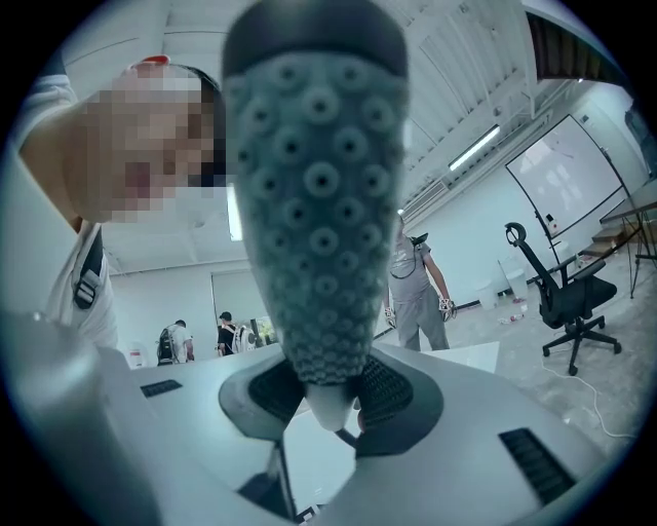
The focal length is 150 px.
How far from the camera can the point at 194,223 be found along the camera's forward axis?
4.970 feet

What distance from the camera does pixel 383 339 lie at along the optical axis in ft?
11.97

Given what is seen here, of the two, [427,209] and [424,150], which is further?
[427,209]

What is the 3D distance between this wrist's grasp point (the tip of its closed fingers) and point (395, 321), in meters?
1.38

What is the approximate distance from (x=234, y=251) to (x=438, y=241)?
470.0 centimetres

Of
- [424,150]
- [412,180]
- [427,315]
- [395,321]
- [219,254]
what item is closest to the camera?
[427,315]

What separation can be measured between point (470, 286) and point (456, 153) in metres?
2.78

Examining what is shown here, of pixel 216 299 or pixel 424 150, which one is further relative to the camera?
pixel 216 299

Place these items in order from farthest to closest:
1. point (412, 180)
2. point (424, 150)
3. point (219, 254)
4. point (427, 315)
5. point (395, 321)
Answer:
1. point (219, 254)
2. point (412, 180)
3. point (424, 150)
4. point (395, 321)
5. point (427, 315)

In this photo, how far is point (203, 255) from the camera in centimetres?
262.3

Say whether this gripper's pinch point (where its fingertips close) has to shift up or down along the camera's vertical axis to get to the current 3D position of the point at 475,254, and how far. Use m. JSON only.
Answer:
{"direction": "up", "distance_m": 0.303}

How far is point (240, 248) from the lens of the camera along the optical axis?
292.9 centimetres

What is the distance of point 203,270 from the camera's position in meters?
2.66

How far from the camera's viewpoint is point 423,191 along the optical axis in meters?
2.72

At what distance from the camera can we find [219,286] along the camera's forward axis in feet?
9.21

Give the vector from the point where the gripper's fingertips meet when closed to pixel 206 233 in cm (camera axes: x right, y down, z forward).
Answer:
(-211.0, -59.3, 206.9)

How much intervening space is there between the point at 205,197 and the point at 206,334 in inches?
93.75

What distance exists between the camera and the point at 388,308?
1.36 meters

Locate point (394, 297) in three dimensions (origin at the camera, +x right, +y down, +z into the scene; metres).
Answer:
(0.542, 0.276, 1.276)

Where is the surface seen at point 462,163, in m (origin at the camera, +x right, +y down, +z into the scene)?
(2.750, -2.150, 2.335)

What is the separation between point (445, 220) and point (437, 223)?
0.19 meters

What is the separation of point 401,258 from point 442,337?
0.76m

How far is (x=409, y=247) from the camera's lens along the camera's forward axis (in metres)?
1.25

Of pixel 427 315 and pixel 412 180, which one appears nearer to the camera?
pixel 427 315

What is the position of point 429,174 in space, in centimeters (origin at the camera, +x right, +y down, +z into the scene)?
(191.5, -180.0, 249.2)

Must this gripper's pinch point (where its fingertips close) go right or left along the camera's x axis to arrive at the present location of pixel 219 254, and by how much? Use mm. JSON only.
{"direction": "left", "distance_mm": 2363}

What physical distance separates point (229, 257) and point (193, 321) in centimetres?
145.2
